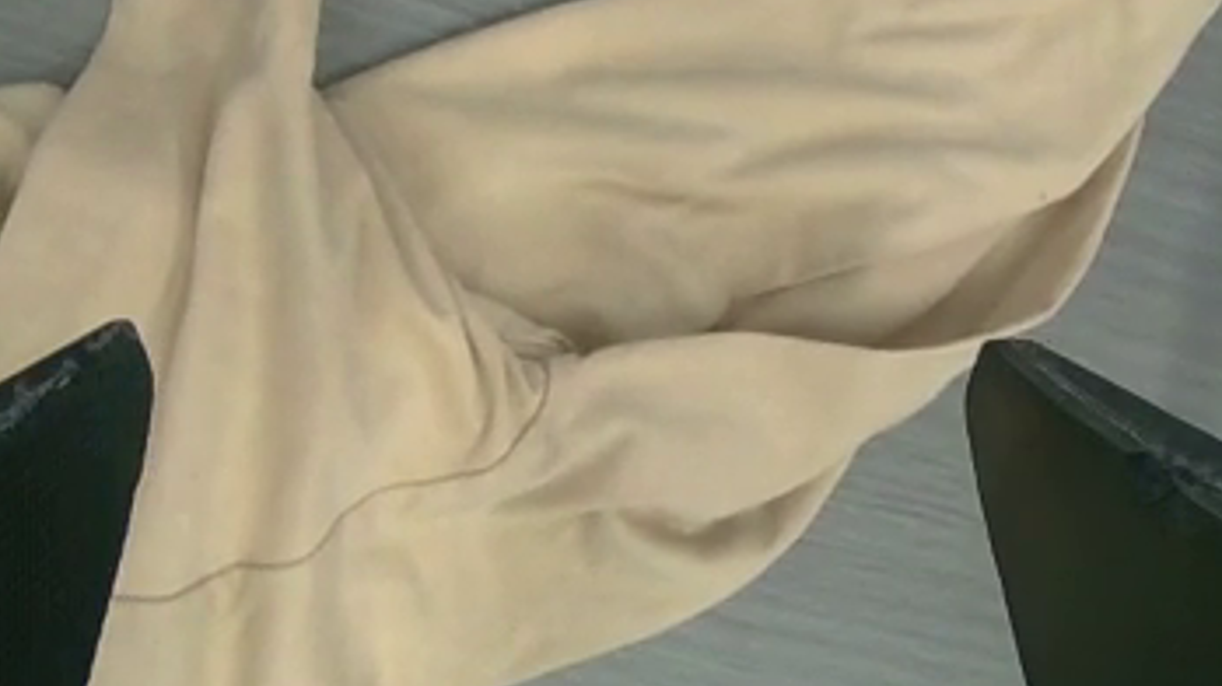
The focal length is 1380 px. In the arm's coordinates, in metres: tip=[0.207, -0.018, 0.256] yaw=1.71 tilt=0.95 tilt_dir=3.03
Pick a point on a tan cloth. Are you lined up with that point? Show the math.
Tan cloth: pixel (533, 323)
Where the gripper would land, going straight down: (315, 285)
Offset right in the image ≈ 0.070 m
Offset up in the image ≈ -0.014 m
Image right, in the arm's axes = (cos(yaw), sin(yaw)) = (cos(1.71), sin(1.71)) = (-0.139, 0.990)
Image up, in the arm's axes = (-sin(yaw), cos(yaw)) = (-0.990, -0.139)
Move = offset right · image right + offset up · image up = 0.070 · (-0.139, 0.990) + (-0.014) · (-0.990, -0.139) = (0.004, 0.071) m
Goal = tip + move = (0.207, -0.018) + (0.004, 0.071) = (0.211, 0.053) m
Length of the move = √(0.004² + 0.071²) = 0.071 m
Lined up (within 0.02 m)? 0.071 ≥ 0.02, so no
